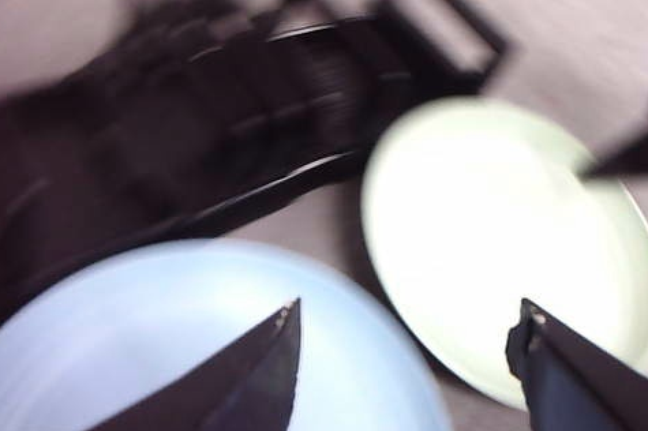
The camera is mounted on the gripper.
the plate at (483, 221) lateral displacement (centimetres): 5 right
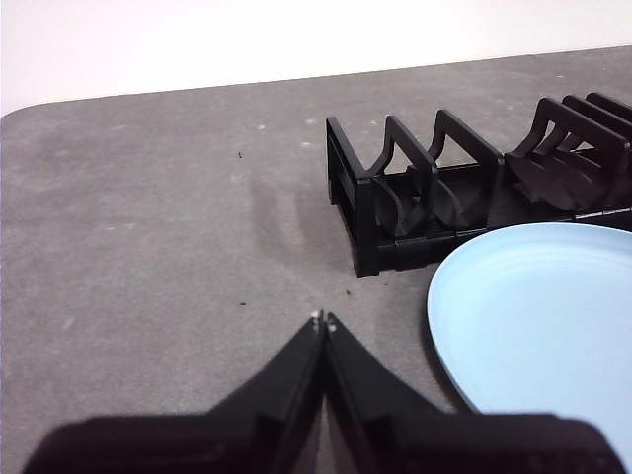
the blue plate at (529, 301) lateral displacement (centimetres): 14 right
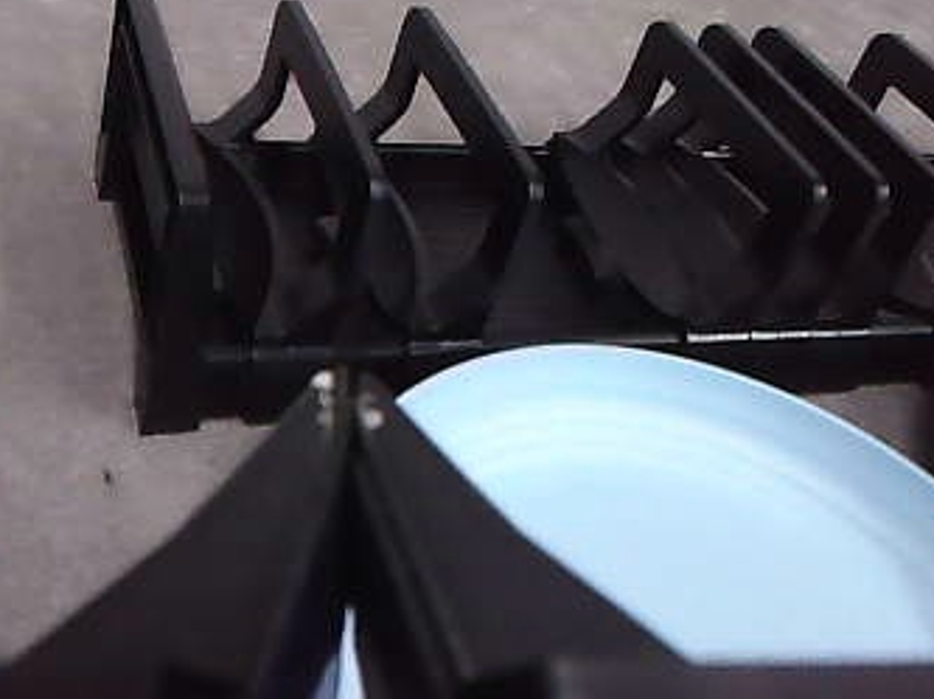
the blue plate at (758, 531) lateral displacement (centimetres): 12 right
